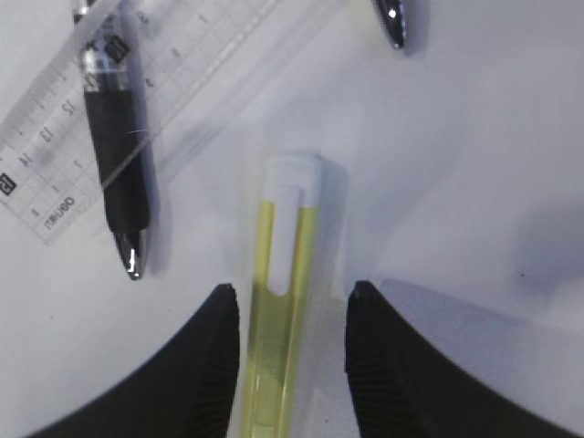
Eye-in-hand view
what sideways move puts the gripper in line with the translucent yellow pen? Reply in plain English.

I'd say 3 millimeters to the left.

